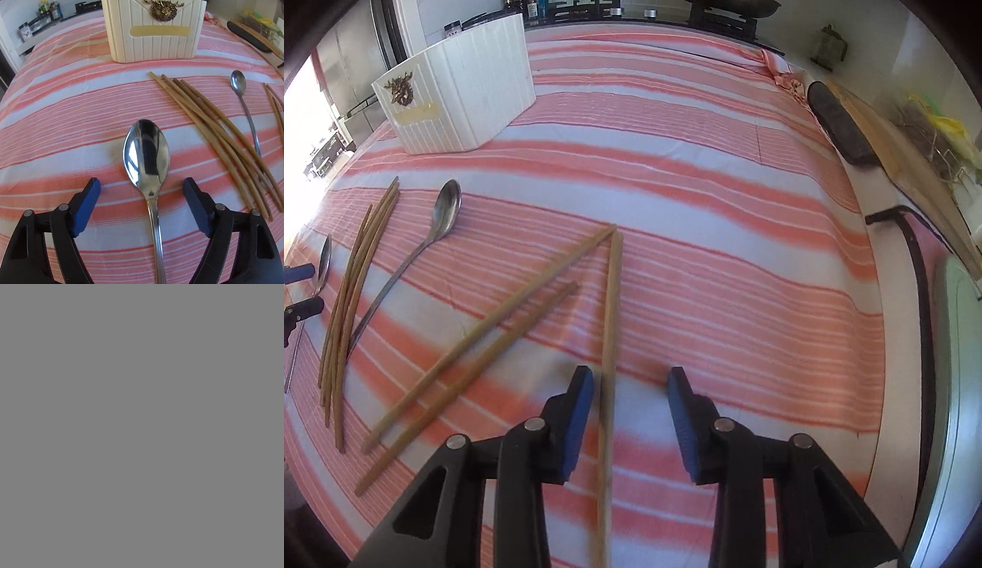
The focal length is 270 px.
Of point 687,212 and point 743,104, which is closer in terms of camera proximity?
point 687,212

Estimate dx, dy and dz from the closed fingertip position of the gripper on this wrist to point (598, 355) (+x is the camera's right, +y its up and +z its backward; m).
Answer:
(-0.016, 0.011, 0.003)

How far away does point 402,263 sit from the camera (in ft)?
0.480

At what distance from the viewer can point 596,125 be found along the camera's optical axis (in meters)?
0.203

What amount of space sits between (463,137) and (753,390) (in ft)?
0.990

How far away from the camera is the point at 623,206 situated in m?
0.163

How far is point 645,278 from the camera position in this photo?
5.62 inches

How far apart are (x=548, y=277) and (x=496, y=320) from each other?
0.124ft

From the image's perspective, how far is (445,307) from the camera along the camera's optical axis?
13.5 centimetres

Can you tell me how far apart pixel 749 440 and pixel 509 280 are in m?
0.140

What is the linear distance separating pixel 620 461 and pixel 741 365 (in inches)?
2.94

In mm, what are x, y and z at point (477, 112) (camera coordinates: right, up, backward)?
(-138, 173, -170)

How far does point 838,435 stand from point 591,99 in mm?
355

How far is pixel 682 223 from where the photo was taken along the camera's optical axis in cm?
15.8

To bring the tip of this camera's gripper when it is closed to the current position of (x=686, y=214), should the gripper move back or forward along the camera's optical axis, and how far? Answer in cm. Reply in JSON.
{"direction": "forward", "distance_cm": 3.1}

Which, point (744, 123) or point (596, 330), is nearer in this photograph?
point (596, 330)

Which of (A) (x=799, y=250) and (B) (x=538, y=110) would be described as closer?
(A) (x=799, y=250)

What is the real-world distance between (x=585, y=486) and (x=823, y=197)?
0.835 ft

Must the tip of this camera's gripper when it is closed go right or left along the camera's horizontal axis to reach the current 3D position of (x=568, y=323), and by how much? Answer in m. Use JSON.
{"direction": "left", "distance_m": 0.031}

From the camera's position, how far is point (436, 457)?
2.12 inches

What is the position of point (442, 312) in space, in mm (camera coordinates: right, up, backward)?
(-112, -6, -133)

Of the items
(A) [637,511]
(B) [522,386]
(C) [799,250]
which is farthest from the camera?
(C) [799,250]

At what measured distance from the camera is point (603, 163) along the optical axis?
7.11 inches

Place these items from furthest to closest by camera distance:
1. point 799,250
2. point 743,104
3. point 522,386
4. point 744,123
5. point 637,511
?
point 743,104
point 744,123
point 799,250
point 522,386
point 637,511

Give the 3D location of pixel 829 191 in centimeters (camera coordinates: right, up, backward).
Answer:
(17.8, 9.8, -17.3)

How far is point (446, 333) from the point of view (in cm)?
12.9

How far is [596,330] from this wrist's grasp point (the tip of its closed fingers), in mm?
28
